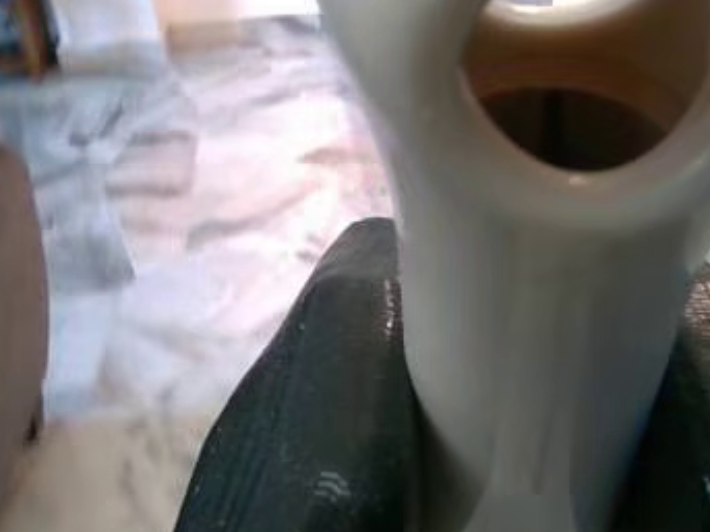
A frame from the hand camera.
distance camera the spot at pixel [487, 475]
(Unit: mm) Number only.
68
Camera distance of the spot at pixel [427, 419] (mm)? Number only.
68
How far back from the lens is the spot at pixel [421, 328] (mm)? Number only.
62
